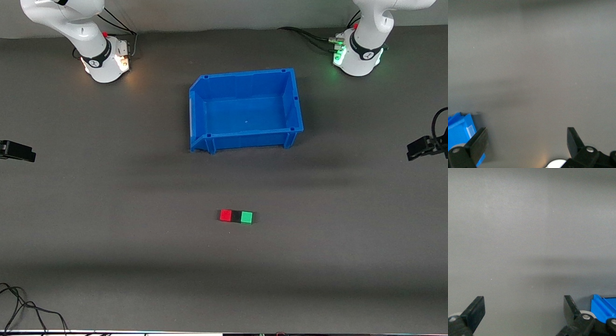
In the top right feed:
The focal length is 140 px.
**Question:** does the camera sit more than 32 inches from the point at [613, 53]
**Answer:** No.

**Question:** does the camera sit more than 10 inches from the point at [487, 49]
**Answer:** Yes.

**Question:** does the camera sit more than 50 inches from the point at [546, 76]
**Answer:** No.

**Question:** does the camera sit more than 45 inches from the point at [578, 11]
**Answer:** No.

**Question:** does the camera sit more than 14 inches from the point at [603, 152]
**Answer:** Yes.

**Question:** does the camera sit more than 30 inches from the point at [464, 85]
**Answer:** No.

